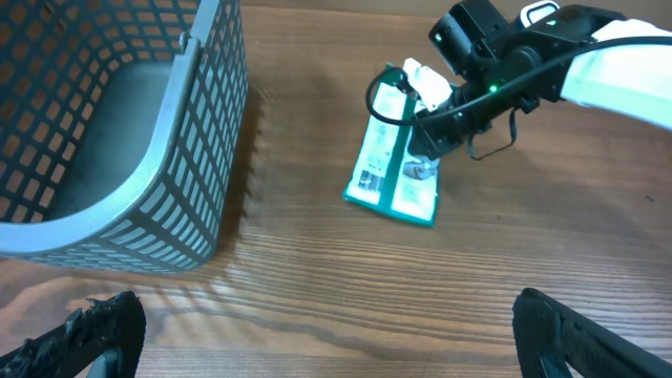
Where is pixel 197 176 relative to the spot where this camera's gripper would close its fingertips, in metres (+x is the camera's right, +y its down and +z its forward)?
(-0.136, -0.046, 0.240)

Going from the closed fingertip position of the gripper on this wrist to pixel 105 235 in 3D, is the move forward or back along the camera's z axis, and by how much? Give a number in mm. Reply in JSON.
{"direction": "forward", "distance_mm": 144}

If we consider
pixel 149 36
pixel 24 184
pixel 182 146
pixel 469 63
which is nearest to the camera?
pixel 182 146

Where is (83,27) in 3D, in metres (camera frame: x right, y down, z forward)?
(-0.380, -0.243, 0.505)

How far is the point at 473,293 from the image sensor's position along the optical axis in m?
0.460

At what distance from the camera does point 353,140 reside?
0.565 metres

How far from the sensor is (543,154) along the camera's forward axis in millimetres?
563

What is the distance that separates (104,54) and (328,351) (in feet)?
1.900

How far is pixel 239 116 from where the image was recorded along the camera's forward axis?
20.08 inches

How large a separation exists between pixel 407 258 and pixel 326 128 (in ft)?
0.823

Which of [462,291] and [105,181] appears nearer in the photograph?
[462,291]

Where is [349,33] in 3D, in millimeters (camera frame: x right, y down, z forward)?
(25, -314, 680)

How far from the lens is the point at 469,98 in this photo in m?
0.390

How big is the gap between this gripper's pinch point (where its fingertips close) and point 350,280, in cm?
37.9

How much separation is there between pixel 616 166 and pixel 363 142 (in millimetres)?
423

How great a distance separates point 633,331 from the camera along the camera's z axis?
0.444 meters

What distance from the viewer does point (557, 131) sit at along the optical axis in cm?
58.7

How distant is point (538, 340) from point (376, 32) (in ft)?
2.300

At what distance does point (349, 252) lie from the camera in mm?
480

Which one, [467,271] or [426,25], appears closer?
[467,271]

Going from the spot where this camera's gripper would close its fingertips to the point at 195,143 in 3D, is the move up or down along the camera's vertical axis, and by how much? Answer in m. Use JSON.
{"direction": "up", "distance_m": 0.076}

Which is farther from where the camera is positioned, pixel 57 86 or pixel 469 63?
pixel 57 86

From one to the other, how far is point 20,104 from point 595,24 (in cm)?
62.9

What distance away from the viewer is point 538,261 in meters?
0.482

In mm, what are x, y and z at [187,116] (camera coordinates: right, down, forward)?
(-123, -61, 279)

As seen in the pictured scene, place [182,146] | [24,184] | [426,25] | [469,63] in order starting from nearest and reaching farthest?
[182,146], [469,63], [24,184], [426,25]

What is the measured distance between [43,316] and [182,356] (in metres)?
0.192
